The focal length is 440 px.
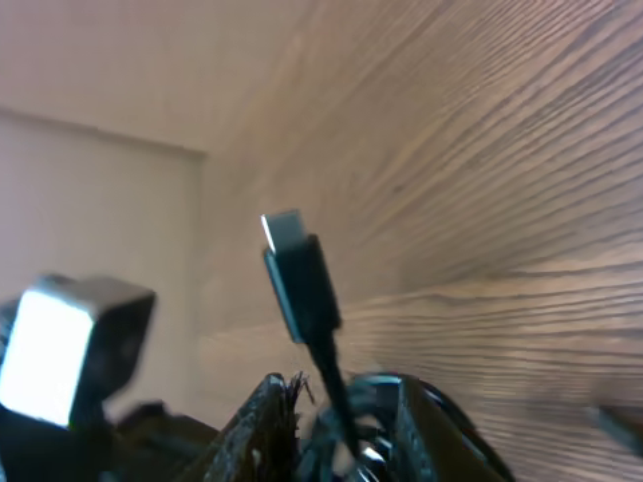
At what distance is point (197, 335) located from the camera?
897 millimetres

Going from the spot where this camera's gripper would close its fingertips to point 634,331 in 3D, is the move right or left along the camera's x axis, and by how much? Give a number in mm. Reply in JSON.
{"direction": "right", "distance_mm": 138}

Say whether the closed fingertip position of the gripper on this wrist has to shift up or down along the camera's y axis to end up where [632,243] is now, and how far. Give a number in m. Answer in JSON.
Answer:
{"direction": "up", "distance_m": 0.033}

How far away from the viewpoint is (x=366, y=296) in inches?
15.08

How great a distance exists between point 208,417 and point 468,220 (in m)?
0.677

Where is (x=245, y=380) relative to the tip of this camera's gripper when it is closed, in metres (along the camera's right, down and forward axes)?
(-0.114, 0.167, 0.538)

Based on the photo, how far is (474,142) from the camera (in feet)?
0.936

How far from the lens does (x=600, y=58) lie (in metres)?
0.213

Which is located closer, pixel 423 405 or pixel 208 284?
pixel 423 405

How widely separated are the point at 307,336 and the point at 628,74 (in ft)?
0.697

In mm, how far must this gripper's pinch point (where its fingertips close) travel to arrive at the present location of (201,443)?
105

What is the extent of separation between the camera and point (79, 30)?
23.45 inches

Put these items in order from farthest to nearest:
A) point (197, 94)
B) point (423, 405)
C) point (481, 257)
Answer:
point (197, 94) > point (481, 257) > point (423, 405)

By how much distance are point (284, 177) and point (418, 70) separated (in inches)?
10.32

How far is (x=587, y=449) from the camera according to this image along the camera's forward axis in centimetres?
20.5

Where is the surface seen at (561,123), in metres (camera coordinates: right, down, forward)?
(0.133, -0.065, 0.230)

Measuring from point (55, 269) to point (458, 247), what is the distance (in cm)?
79.2

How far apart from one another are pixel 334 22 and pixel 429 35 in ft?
0.597

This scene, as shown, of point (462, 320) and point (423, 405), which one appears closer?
point (423, 405)

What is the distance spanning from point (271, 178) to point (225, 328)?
27.9 cm

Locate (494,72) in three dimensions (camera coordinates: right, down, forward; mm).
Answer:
(113, -110, 275)

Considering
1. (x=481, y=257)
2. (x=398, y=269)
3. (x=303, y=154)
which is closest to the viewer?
(x=481, y=257)

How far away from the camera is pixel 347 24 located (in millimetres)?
456

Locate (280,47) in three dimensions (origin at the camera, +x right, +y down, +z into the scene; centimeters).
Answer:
(-5.6, -27.1, 61.1)

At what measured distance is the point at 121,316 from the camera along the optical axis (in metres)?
0.159

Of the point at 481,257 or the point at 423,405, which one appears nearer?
the point at 423,405

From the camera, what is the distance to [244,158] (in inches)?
28.60
